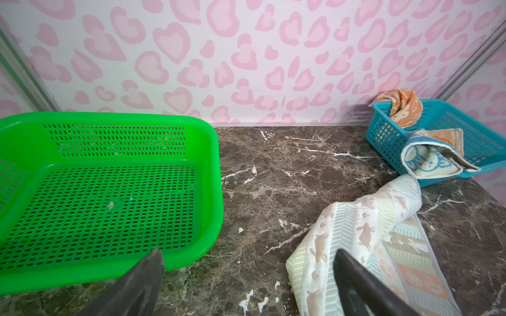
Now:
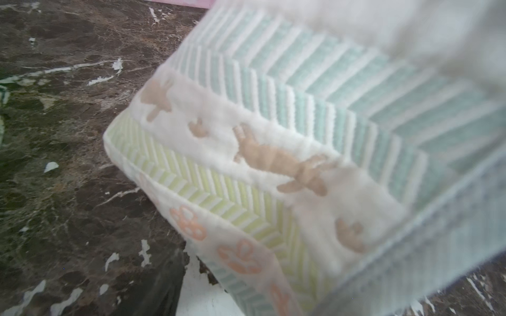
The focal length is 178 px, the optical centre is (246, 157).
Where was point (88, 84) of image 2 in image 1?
[244, 182]
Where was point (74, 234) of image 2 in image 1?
[258, 268]
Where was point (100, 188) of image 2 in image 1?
[263, 243]
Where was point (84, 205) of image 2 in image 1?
[259, 253]
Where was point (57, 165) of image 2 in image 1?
[242, 229]
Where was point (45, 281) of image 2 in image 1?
[252, 290]
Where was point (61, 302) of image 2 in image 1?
[261, 302]
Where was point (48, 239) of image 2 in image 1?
[249, 269]
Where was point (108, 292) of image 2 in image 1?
[279, 302]
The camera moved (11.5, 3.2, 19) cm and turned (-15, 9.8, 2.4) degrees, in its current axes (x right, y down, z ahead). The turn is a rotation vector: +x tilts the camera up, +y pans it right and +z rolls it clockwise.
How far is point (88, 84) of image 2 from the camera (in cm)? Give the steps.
Match in image 1: (244, 182)
Lens distortion: small
With the camera's turn undone = (244, 182) rotated by (15, -9.8, -2.4) degrees = (213, 136)
Shift in x = 213 - 88 = 125 px
Pixels from centre = 213 - 246 = -33 px
Depth = (focal length × move right - pixels from centre × move ahead) / shift = (178 × 11.5 - (-33) × 19) / 125 = (2047 - (-627)) / 125 = 2674 / 125 = 21.4 cm
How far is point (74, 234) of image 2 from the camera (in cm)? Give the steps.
Match in image 1: (258, 268)
Lens distortion: small, but non-square pixels can throw off triangulation
Depth ≈ 14.8 cm
